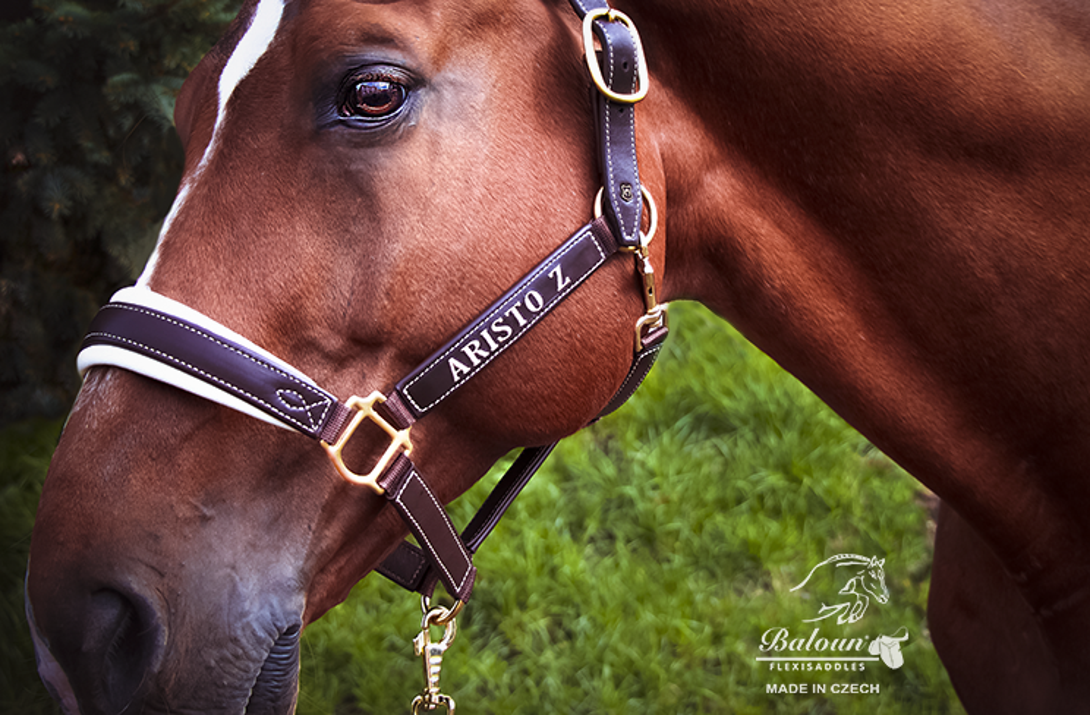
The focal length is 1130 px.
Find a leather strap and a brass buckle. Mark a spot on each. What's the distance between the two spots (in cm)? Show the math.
Leather strap: at (211, 364), depth ≈ 68.3 cm
Brass buckle: at (350, 430), depth ≈ 70.6 cm
Difference in the image plane ≈ 9.1 cm
Depth difference = 70.6 - 68.3 = 2.3 cm
Straight-line distance = sqrt(difference in the image plane^2 + depth difference^2) = sqrt(9.1^2 + 2.3^2) = 9.4 cm
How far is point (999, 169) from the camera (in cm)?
76.1
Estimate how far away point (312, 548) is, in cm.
72.5
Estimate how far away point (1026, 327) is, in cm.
78.0
